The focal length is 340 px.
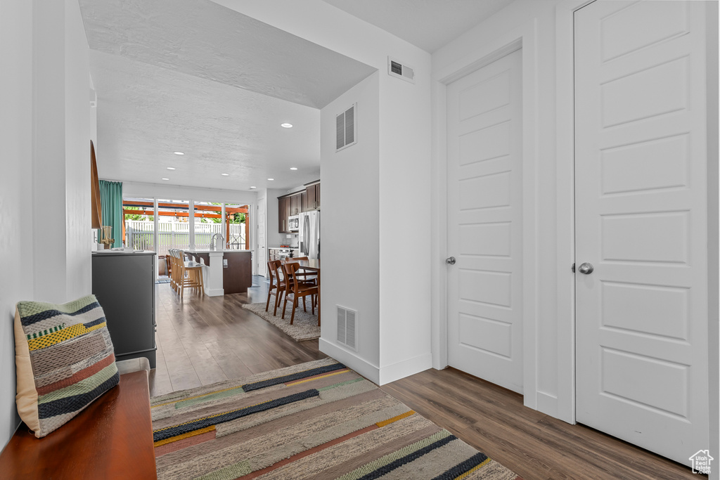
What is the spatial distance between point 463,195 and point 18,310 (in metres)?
2.61

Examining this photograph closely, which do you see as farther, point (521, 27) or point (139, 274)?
point (139, 274)

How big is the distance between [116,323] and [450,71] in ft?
10.9

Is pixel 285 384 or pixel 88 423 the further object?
pixel 285 384

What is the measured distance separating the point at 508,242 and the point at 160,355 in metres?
3.21

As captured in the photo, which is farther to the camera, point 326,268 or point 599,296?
point 326,268

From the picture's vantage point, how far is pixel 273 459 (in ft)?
5.47

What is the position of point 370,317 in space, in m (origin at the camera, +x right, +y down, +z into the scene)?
(0.08, 0.61, 2.70)

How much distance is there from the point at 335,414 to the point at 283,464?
51 centimetres

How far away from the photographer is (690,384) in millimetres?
1610

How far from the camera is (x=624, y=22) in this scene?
6.01 feet

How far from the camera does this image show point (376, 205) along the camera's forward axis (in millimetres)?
2617

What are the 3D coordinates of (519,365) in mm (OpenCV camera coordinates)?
(1114, 876, 2367)

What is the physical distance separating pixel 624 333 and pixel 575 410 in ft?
1.81

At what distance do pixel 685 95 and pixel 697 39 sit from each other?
0.82 ft

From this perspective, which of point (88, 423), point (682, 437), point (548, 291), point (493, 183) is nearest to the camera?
point (88, 423)

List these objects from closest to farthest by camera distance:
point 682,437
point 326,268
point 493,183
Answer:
point 682,437 → point 493,183 → point 326,268

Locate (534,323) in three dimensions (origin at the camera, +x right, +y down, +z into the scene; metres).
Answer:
(1.14, 0.54, 2.21)

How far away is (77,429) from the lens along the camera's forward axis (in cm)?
102

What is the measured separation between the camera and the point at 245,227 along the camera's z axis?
1066 centimetres

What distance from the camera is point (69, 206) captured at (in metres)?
1.58

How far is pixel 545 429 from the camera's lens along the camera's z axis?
6.37 ft

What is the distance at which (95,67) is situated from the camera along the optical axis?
2926 mm
